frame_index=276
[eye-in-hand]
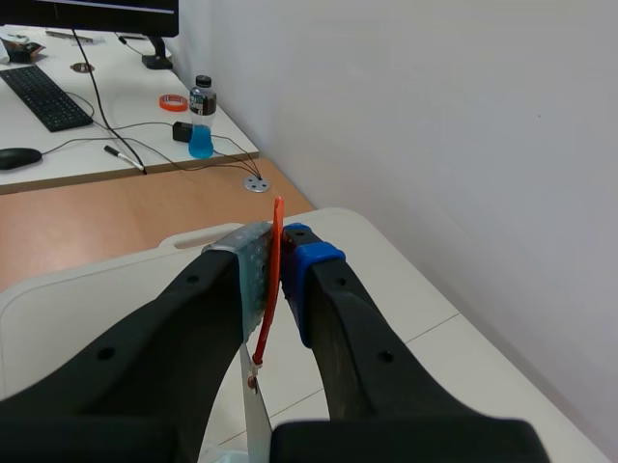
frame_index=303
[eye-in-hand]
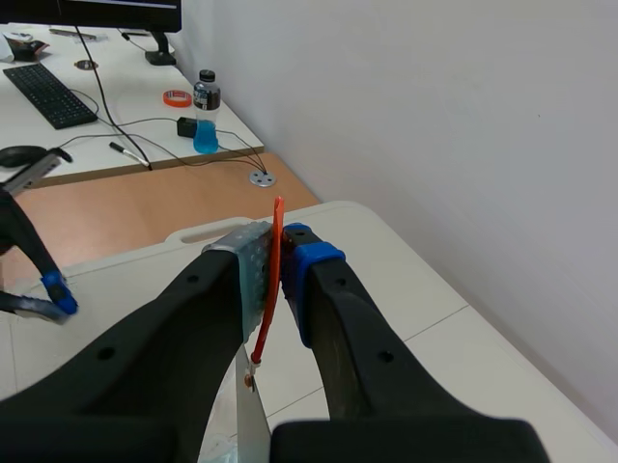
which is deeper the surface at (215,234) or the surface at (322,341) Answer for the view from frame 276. The more distant is the surface at (215,234).
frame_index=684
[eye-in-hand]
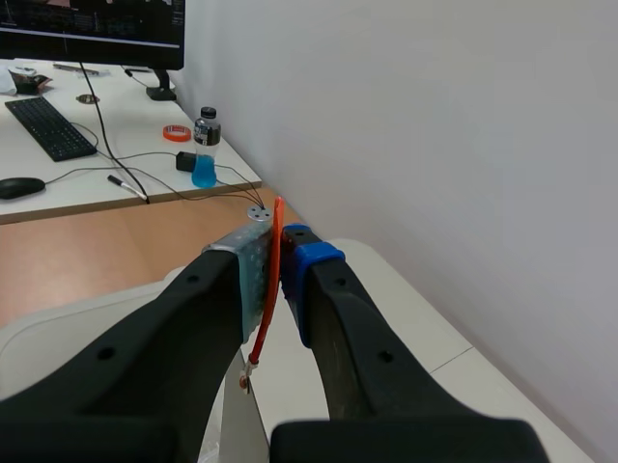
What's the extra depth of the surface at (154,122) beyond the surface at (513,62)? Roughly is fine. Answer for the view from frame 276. About 61cm.
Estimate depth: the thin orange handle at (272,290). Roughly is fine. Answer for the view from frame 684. Roughly 12cm from the viewpoint.
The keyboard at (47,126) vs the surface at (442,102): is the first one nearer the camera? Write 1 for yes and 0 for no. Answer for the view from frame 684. 0
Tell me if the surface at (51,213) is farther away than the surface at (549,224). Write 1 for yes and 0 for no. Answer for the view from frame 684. 1
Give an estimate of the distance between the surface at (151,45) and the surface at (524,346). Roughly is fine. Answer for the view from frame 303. approx 171cm
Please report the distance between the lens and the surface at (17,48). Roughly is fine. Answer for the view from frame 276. It's 125cm away.
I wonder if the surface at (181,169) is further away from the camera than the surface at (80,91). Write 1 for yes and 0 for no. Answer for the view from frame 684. 0
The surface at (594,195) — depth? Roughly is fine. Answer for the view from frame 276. Its depth is about 51cm.
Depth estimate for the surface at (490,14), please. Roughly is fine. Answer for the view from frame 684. Approximately 57cm.
